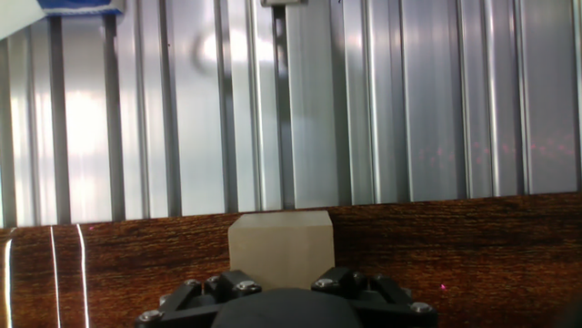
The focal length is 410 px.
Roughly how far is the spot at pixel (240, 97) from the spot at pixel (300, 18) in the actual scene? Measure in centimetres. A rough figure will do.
7
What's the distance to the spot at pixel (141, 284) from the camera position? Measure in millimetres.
287
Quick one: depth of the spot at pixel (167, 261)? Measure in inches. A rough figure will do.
11
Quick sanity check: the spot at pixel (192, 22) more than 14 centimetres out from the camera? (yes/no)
Yes
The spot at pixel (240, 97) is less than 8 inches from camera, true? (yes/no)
No
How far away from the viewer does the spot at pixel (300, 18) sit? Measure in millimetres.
287
